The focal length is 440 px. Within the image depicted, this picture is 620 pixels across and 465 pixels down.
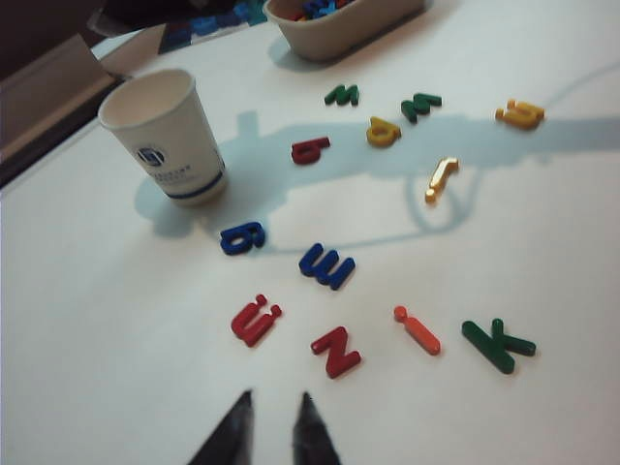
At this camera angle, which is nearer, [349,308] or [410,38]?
[349,308]

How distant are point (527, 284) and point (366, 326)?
0.299 ft

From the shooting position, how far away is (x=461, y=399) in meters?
0.212

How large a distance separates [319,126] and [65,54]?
0.369m

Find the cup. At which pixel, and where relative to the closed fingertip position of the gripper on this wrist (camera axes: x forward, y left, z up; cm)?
[166, 136], offset (20.5, 9.4, 10.4)

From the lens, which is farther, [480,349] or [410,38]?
[410,38]

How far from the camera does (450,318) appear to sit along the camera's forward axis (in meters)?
0.241

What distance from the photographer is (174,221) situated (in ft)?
1.155

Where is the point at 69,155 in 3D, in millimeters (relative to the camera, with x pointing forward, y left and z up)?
(464, 261, 82)

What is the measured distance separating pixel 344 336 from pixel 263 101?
0.283 meters

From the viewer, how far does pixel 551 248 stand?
0.253 meters

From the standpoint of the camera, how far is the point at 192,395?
0.249m

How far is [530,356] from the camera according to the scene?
0.713 ft

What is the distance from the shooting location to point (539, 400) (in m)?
0.204

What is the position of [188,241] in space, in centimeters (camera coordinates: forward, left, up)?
(33.2, 9.8, -0.6)

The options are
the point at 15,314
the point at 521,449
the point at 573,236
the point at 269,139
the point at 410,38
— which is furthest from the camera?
the point at 410,38

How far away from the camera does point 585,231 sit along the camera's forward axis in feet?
0.838

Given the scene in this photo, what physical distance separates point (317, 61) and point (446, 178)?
0.231 metres
